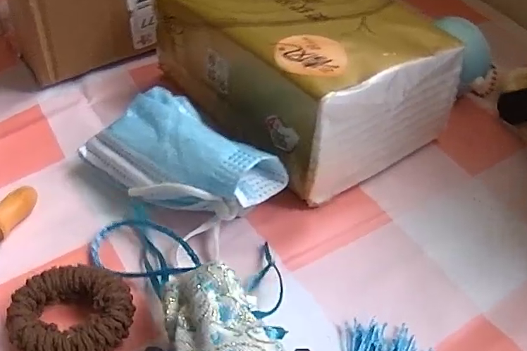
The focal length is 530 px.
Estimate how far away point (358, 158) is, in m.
0.217
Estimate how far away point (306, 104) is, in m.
0.189
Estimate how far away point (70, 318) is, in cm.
19.1
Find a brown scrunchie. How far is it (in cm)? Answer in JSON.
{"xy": [49, 346], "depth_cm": 17.1}
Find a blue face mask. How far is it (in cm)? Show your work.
Location: (170, 161)
Endpoints: (158, 205), (208, 127)
Apparent span = √((208 - 158)² + (205 - 127)²) = 93 px
Physical span ≈ 3.7 cm
Distance from the camera = focal length × physical span / apparent span = 530 × 3.7 / 93 = 21.1 cm
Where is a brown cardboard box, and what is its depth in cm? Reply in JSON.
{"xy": [68, 25], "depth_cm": 26.0}
